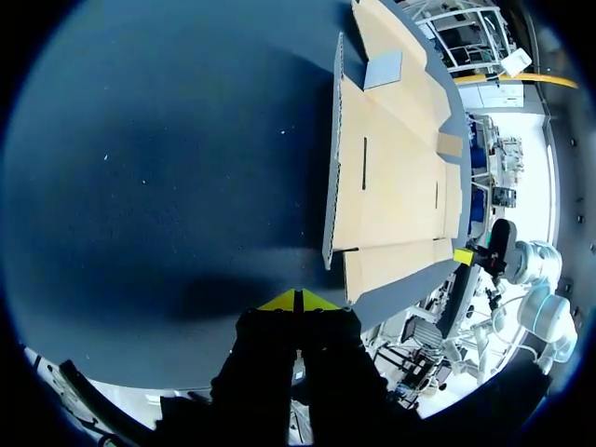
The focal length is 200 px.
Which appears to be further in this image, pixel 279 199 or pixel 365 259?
pixel 365 259

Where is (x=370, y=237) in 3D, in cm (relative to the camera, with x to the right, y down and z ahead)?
(6.0, 1.7, 15.9)

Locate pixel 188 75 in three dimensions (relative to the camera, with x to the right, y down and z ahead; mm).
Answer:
(-60, -78, 73)

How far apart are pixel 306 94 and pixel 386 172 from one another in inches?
3.94

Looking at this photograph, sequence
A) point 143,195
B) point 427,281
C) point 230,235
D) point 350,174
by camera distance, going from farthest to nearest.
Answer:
1. point 427,281
2. point 350,174
3. point 230,235
4. point 143,195

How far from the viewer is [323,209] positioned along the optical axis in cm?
13.0

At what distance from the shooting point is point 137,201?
0.07 m

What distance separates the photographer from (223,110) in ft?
0.29

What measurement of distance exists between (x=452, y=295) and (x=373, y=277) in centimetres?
130.7

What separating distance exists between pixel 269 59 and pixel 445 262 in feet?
1.52

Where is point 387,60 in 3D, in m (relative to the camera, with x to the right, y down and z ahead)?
(0.074, -0.132, 0.112)

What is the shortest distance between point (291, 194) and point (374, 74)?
0.435ft

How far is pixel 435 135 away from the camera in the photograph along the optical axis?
24.0cm

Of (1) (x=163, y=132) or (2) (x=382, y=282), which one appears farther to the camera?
(2) (x=382, y=282)

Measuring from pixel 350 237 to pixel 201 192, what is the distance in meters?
0.11

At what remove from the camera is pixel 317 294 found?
0.14 metres

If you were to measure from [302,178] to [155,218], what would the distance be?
0.09 metres

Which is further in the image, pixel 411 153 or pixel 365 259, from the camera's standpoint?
pixel 411 153

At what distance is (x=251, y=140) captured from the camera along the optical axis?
0.10 metres

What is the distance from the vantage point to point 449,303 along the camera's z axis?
942mm

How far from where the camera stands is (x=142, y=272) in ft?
0.24

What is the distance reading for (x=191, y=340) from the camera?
8.9cm

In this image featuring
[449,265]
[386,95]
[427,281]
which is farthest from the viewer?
[449,265]
